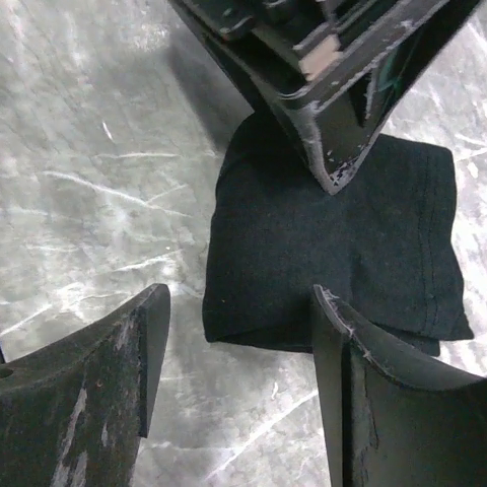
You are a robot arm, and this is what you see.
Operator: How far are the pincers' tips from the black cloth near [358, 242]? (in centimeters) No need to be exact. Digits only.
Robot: 6
